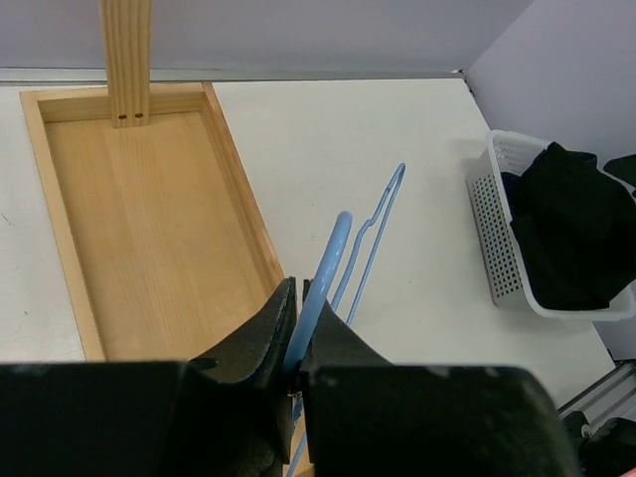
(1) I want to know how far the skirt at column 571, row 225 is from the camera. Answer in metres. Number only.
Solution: 0.629
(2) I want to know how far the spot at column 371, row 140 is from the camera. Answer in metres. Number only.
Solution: 0.726
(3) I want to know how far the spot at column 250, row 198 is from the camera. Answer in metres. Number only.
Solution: 0.532
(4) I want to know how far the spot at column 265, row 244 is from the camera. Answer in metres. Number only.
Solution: 0.515
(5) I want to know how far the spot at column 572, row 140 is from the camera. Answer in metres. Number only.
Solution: 0.784
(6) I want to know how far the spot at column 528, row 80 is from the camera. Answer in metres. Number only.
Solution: 0.833
